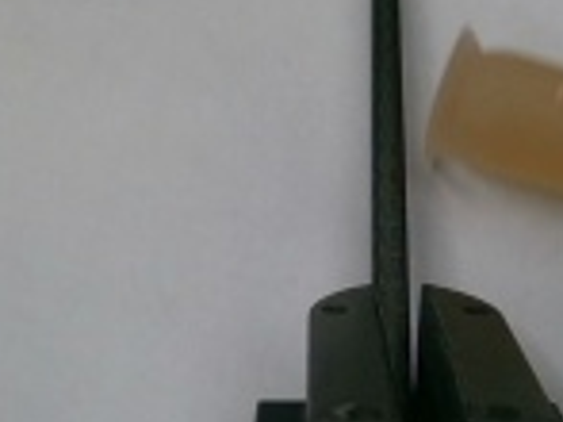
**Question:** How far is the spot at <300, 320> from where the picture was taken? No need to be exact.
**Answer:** 12 centimeters

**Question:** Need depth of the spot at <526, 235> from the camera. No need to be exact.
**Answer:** 13 centimeters

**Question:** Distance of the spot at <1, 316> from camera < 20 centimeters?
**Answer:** Yes

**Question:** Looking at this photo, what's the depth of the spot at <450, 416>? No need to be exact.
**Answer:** 8 centimeters

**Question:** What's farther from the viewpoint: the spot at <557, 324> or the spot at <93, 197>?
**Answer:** The spot at <93, 197>

